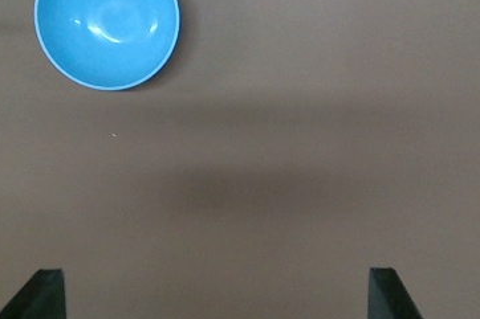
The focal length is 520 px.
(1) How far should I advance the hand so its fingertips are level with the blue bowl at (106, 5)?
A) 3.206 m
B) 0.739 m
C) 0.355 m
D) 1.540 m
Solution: C)
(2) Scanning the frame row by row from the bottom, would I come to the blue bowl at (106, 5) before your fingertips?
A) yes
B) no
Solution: B)
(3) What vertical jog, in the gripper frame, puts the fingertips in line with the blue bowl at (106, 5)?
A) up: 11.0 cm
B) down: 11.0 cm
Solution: A)
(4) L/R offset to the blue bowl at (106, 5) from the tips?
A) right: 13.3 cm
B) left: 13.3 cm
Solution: B)
